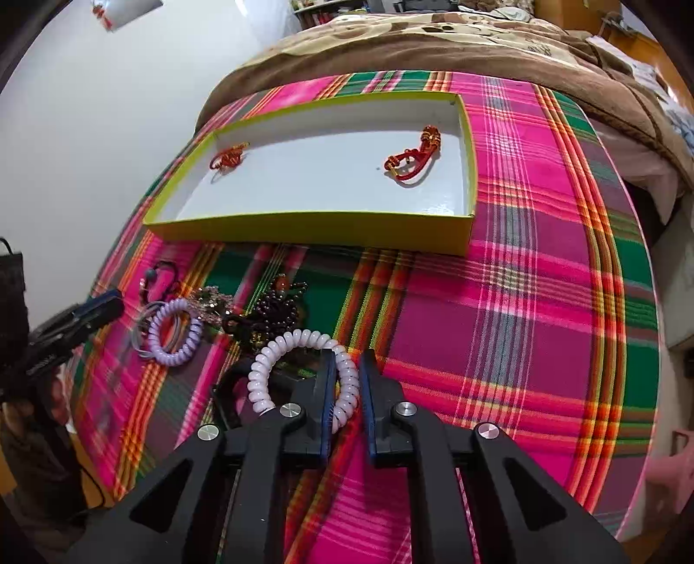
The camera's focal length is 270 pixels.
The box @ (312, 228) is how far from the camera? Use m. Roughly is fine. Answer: 0.15 m
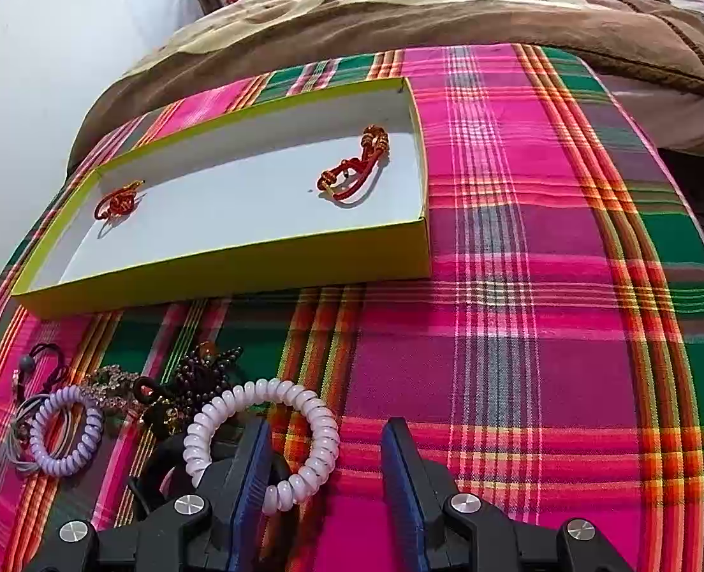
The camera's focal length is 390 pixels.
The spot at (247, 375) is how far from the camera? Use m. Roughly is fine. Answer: 0.16 m
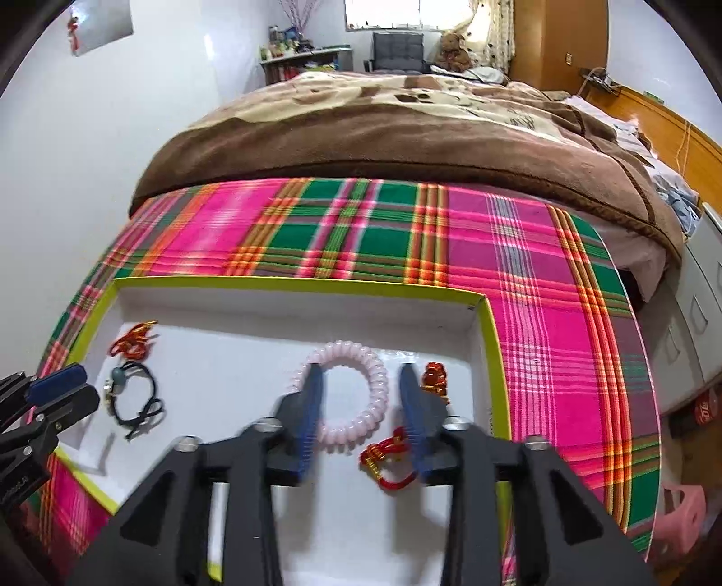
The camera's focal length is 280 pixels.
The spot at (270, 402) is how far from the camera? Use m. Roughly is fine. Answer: 0.14 m
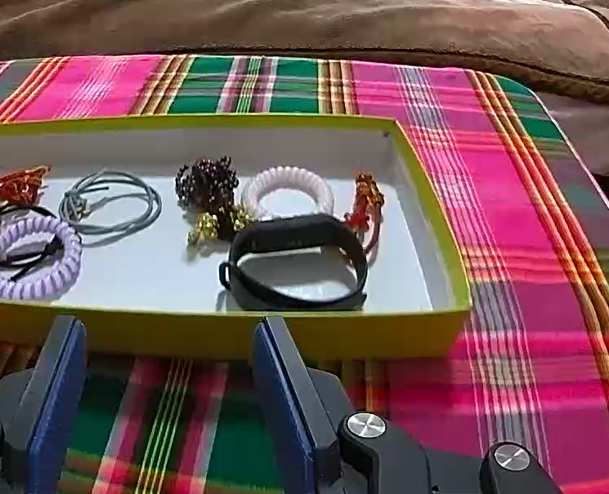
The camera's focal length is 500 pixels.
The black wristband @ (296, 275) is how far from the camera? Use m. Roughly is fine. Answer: 0.24 m
